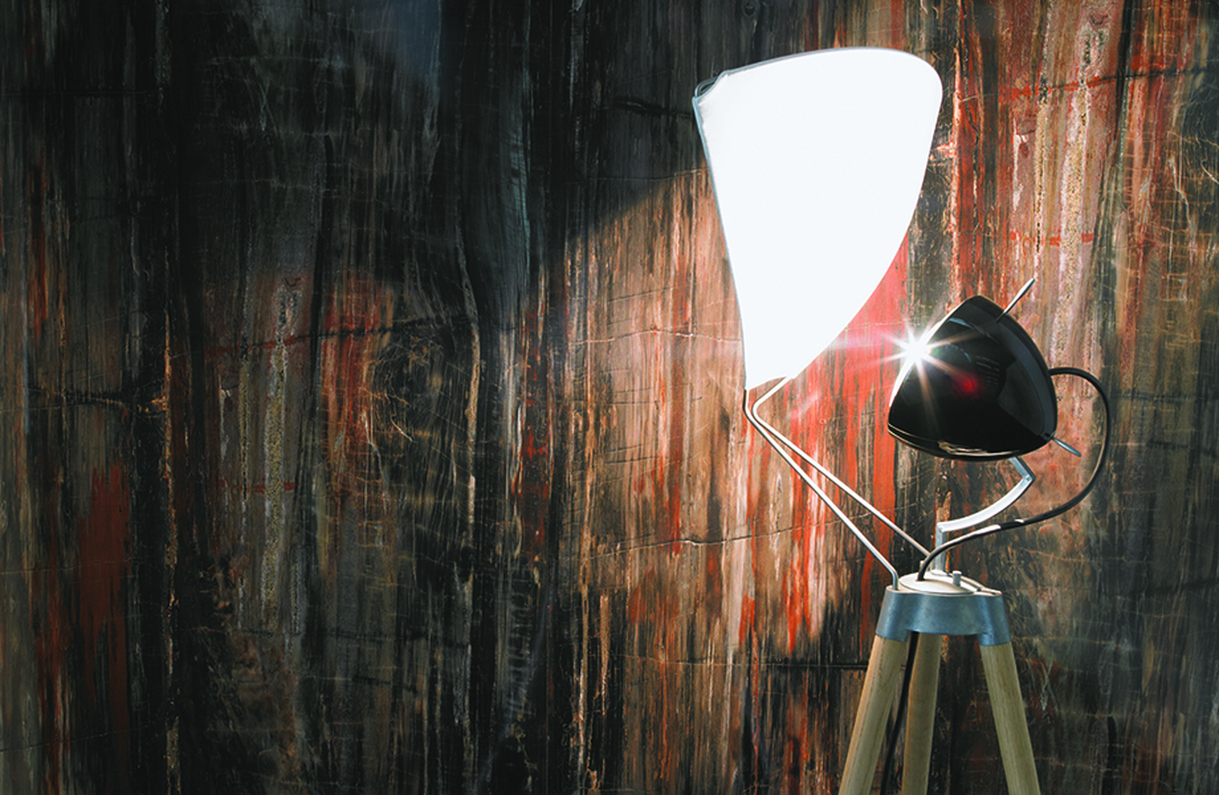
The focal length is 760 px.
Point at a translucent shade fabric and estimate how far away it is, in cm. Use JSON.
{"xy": [814, 188], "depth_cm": 82.4}
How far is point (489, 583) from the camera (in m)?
1.123
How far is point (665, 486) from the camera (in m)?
1.111
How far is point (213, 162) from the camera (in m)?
1.123
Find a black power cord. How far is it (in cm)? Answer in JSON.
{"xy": [1054, 510], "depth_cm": 80.4}
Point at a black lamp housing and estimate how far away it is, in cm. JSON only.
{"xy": [975, 388], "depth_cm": 76.4}
